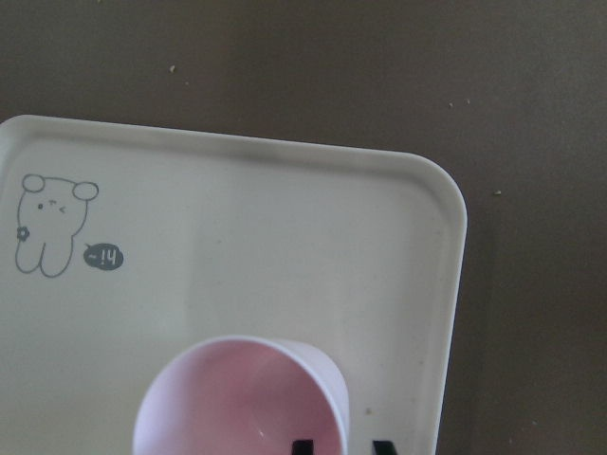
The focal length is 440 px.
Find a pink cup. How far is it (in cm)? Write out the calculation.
Position in the image: (237, 404)
Opposite edges: (145, 395), (348, 395)
Span in the image = 348 - 145 = 203 px
True span: about 9.6 cm
Depth = focal length * true span / span in the image = 440 * 9.6 / 203 = 20.8 cm
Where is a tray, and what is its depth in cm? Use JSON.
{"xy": [237, 237], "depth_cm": 24.9}
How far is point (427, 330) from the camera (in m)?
0.218
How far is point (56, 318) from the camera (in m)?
0.268
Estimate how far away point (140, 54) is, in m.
0.287
